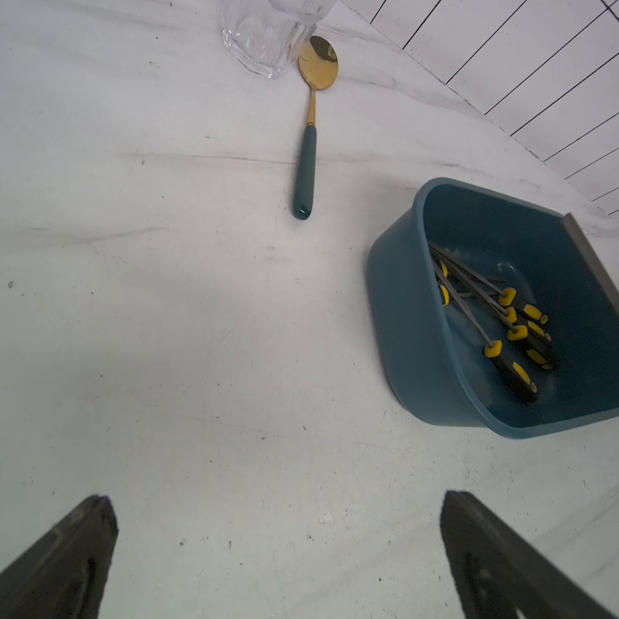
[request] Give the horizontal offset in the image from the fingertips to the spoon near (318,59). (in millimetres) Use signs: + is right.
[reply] 44
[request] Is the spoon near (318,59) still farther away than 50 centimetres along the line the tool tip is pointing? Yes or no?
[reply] no
